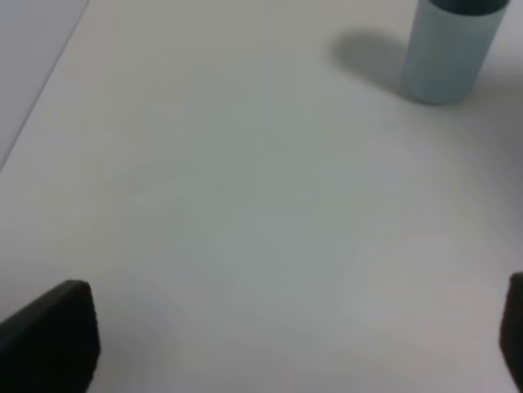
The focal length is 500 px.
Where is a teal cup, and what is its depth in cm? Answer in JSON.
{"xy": [451, 49], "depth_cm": 37.2}
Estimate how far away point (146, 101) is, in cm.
45.6
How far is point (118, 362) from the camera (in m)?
0.313
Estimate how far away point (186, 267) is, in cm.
35.1
